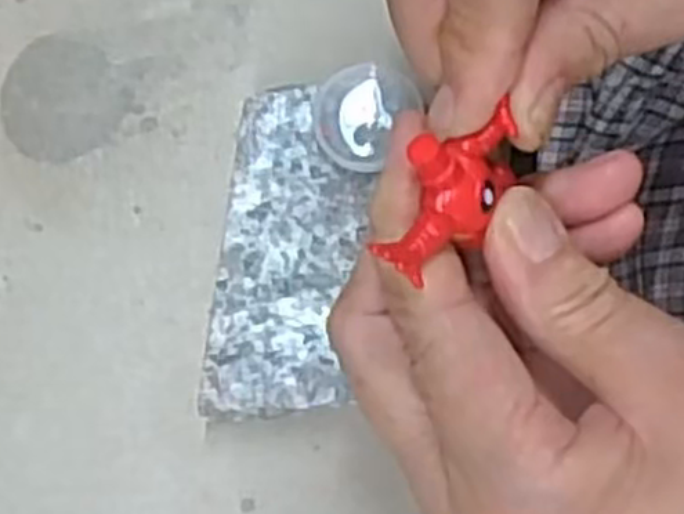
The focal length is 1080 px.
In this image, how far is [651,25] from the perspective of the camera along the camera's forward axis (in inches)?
8.36

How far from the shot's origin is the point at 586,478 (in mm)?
188

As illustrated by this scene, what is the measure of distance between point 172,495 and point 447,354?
10.4cm

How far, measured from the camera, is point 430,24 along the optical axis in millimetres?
209

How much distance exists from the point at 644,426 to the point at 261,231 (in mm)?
110

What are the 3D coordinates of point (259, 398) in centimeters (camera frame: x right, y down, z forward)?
(-1.9, 3.4, 26.0)

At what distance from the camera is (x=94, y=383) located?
0.279 metres

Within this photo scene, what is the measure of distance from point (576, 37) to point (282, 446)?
127mm

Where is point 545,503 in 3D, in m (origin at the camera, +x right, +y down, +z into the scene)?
(0.036, 0.043, 0.187)

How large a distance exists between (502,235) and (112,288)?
11.6 cm

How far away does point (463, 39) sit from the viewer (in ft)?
0.661

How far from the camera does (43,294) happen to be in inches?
11.19

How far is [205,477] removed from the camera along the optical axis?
0.274 meters

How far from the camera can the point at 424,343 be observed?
20.2 cm

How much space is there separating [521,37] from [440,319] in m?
0.054

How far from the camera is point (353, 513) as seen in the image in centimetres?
27.0

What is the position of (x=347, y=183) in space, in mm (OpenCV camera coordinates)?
(2, -18, 269)

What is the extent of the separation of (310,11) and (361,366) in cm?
11.9
